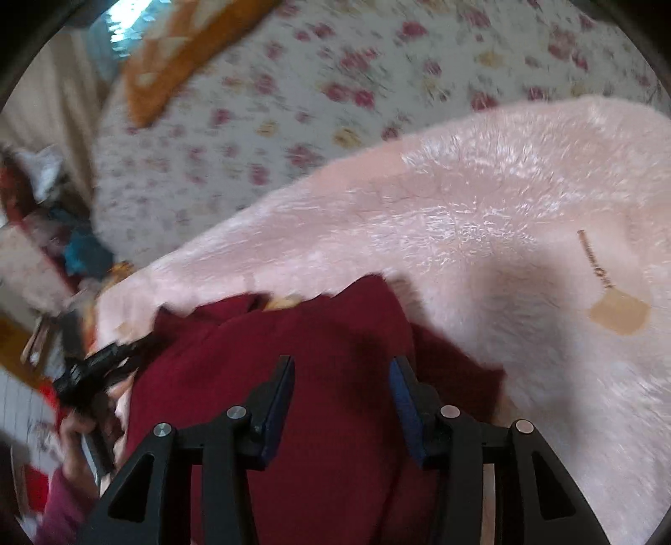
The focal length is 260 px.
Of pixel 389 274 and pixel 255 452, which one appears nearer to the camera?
pixel 255 452

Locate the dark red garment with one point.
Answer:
(319,377)

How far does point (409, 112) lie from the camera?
18.9 centimetres

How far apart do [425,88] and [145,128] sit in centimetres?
46.3

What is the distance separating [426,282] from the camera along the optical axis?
201 mm

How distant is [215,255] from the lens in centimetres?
32.5

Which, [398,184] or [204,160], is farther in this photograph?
[204,160]

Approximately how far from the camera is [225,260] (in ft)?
1.071

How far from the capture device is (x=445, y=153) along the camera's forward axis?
0.552ft

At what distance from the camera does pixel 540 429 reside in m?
0.098

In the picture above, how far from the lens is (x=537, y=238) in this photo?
0.540 ft

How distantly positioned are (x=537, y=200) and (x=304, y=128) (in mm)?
238

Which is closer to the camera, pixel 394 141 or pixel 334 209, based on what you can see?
pixel 394 141

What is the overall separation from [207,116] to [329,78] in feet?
0.597

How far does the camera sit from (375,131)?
0.210 m

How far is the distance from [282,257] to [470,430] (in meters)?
0.270

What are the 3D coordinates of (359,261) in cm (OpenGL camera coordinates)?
(2.1, 3.4, -24.7)

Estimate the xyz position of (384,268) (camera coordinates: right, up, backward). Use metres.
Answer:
(0.042, 0.026, -0.230)
